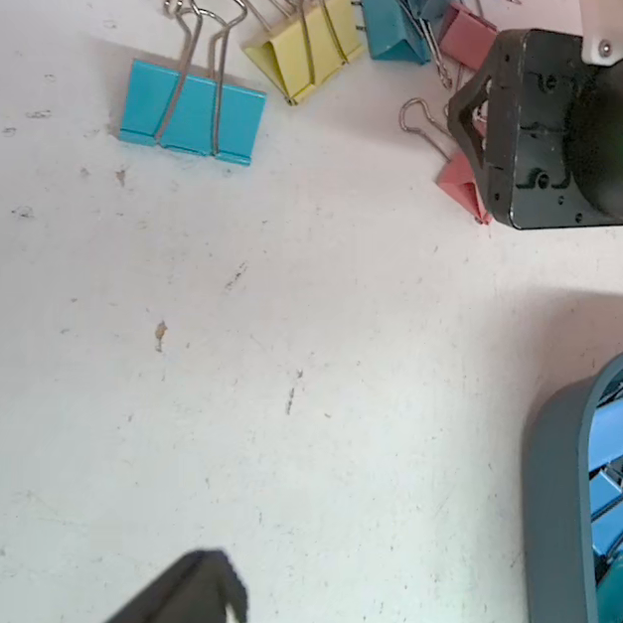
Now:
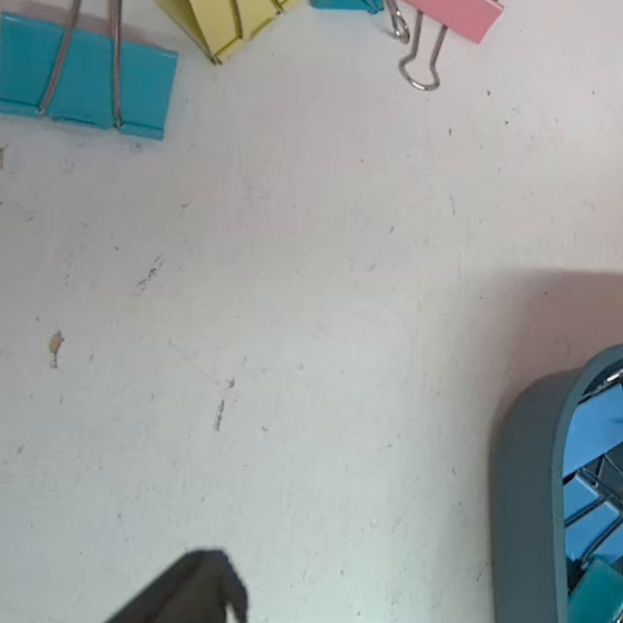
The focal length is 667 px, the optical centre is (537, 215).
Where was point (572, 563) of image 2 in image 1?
[598, 557]
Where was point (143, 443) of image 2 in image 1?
[228, 420]
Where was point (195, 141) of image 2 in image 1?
[274, 168]
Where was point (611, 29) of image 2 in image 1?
out of view
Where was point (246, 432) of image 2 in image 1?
[312, 417]
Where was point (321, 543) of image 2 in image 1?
[374, 519]
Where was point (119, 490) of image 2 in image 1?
[208, 459]
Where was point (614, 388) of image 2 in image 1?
out of view
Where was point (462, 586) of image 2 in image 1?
[498, 571]
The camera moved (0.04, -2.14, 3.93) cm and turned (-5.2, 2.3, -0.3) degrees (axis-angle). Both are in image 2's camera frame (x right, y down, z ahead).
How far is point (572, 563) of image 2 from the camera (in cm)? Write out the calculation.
Same point in image 1: (598, 557)
Lens distortion: small, but non-square pixels can throw off triangulation
Depth ≈ 30.5 cm
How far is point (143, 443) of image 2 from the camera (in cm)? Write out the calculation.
Same point in image 1: (228, 420)
Lens distortion: small, but non-square pixels can throw off triangulation
Depth ≈ 22.9 cm
